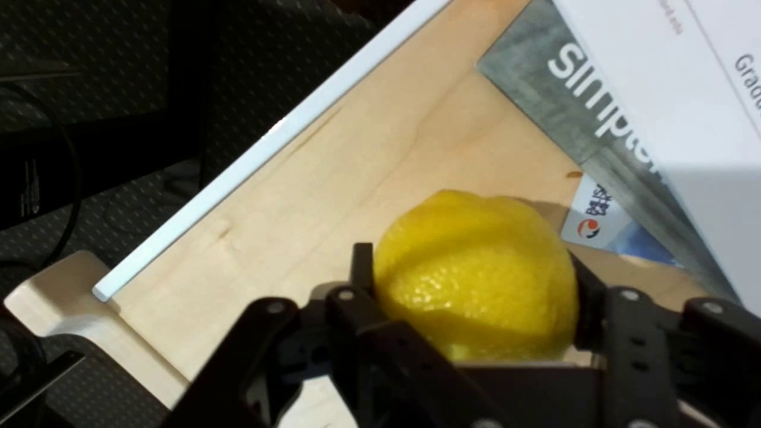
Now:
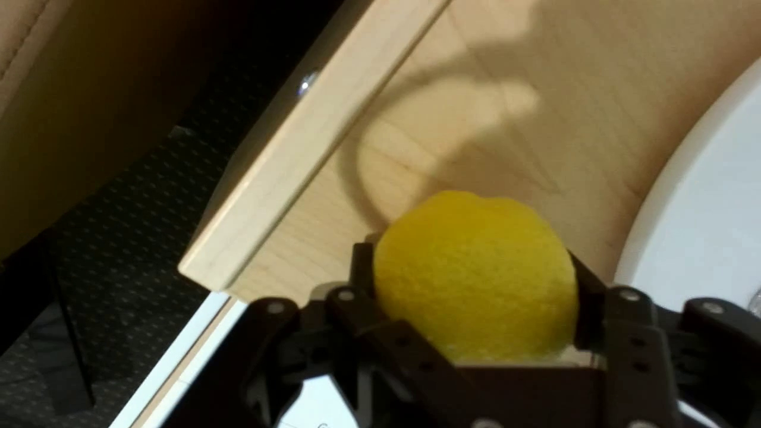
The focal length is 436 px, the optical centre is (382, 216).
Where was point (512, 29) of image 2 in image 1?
out of view
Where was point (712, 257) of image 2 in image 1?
out of view
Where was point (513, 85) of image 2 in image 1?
out of view
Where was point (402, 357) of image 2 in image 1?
on the gripper
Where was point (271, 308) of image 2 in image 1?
on the gripper
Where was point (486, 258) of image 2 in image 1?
moved
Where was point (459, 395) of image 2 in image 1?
on the gripper
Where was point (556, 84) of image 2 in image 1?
out of view
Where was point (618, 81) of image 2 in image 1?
out of view
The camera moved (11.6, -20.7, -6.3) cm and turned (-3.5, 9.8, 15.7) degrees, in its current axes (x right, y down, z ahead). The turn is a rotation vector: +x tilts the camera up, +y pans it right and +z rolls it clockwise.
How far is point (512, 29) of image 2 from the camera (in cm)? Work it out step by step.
Match in image 1: out of view, so can't triangulate
Estimated depth ≈ 14.7 cm
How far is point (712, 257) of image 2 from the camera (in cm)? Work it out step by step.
Match in image 1: out of view, so can't triangulate
Estimated depth ≈ 17.9 cm
